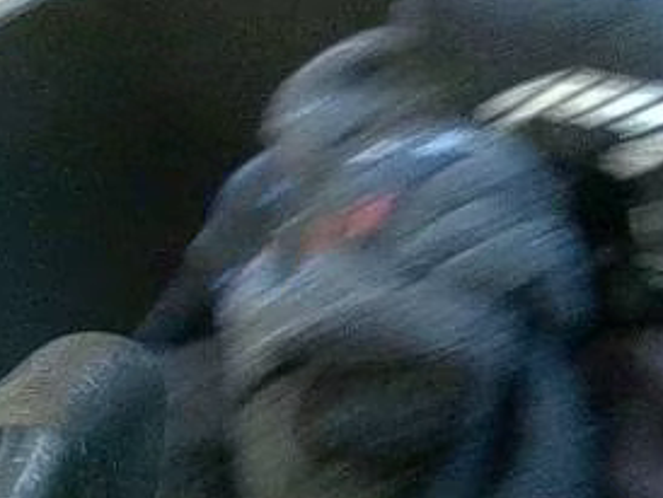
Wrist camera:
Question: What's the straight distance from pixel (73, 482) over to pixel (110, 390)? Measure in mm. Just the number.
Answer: 14

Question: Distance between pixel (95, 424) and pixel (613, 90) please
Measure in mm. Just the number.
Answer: 109

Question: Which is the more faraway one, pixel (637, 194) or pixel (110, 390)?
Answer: pixel (637, 194)

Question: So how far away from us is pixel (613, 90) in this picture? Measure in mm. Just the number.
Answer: 158

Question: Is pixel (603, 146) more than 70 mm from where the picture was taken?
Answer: yes

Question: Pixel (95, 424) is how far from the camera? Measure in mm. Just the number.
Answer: 80

